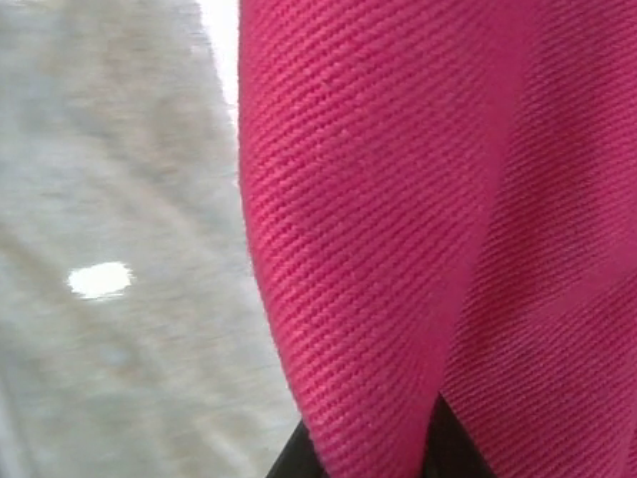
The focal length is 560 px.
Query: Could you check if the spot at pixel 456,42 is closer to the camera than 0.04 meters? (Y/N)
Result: N
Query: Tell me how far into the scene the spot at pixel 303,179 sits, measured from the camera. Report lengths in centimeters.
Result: approx. 7.2 centimeters
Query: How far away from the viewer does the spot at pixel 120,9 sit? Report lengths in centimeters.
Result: approx. 16.8 centimeters
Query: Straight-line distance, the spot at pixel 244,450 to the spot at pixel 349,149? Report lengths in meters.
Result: approx. 0.151 meters
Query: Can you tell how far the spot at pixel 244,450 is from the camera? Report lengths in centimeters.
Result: approx. 19.3 centimeters
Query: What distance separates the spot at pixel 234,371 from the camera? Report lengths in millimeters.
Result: approx. 187 millimeters
